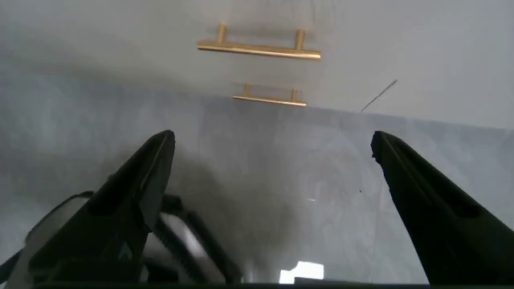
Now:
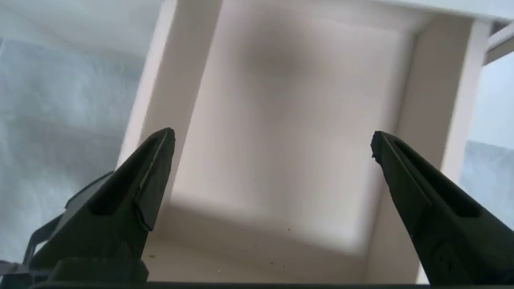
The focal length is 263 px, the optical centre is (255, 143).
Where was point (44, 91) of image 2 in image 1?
[11, 120]
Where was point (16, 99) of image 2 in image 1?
out of view
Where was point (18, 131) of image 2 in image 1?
out of view
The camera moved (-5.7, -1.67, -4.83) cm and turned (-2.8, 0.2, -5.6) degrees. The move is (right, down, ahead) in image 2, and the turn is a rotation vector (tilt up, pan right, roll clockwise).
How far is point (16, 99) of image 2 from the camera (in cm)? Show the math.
Match in image 1: out of view, so can't triangulate
Depth ≈ 84.5 cm
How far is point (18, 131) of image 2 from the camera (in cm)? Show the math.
Match in image 1: out of view, so can't triangulate
Depth ≈ 84.7 cm
